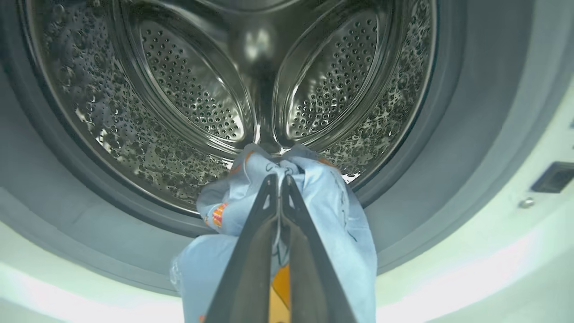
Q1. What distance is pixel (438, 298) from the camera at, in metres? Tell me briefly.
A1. Measured from the camera, pixel (438, 298) is 0.182 m away.

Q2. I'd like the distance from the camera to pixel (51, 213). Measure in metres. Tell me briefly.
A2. The depth of pixel (51, 213) is 0.158 m.

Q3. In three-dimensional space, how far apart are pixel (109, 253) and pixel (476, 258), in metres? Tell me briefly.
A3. The distance of pixel (109, 253) from pixel (476, 258) is about 0.291 m.

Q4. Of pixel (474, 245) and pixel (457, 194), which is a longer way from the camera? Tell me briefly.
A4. In this photo, of pixel (474, 245) and pixel (457, 194), the more distant one is pixel (474, 245).

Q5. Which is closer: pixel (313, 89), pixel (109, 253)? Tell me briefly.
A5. Weighing pixel (313, 89) against pixel (109, 253) for camera distance, the nearer is pixel (109, 253).

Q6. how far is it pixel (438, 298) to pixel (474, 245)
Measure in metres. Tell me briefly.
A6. Measured in 3D, the distance from pixel (438, 298) to pixel (474, 245) is 0.074 m.

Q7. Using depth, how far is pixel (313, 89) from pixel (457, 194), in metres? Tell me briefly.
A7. Measured in 3D, the distance from pixel (313, 89) to pixel (457, 194) is 0.294 m.

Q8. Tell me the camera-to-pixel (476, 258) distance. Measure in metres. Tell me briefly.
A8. Pixel (476, 258) has a depth from the camera of 0.151 m.

